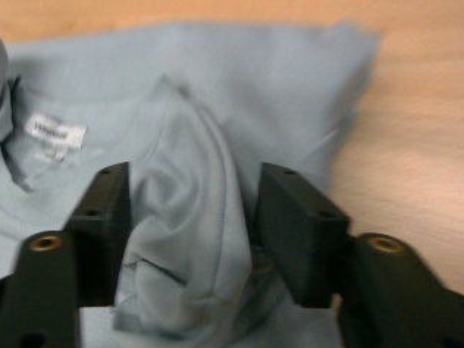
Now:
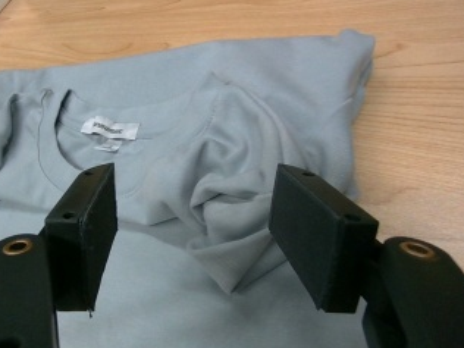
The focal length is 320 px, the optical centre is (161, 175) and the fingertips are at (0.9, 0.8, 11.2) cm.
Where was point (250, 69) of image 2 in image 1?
[213, 73]
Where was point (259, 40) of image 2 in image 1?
[232, 26]
